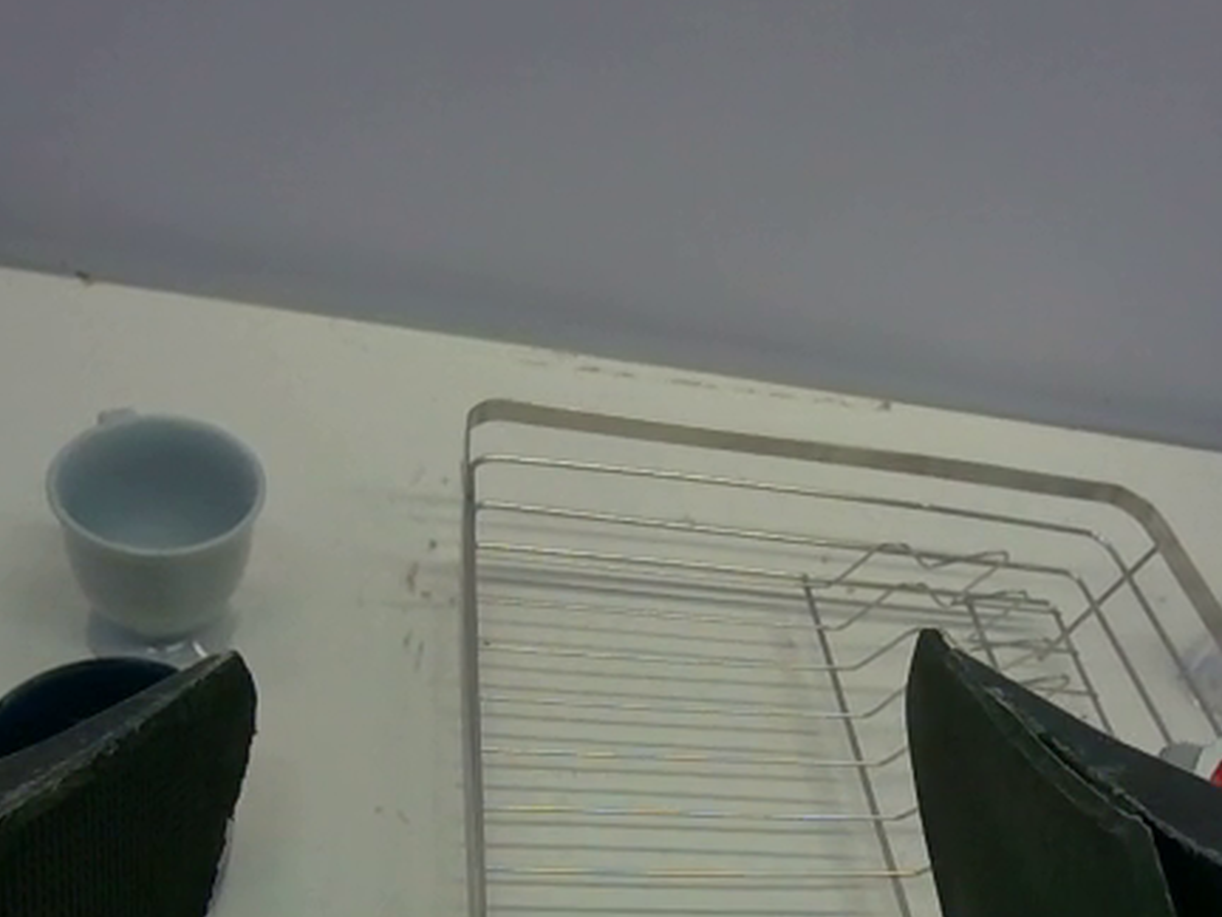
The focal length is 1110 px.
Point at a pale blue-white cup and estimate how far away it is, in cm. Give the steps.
Location: (154, 493)
Opposite edges: (117, 626), (175, 416)
Apparent size = √((175 - 117)² + (626 - 416)²) = 218 px
Real size ≈ 9.5 cm
Depth = focal length × real size / apparent size = 1110 × 9.5 / 218 = 48.4 cm
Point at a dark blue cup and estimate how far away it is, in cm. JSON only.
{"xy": [77, 691], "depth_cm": 40.2}
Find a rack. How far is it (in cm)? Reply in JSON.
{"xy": [700, 607], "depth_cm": 62.9}
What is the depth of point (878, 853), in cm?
54.1
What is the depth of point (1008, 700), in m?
0.117
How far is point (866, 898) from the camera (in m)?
0.522
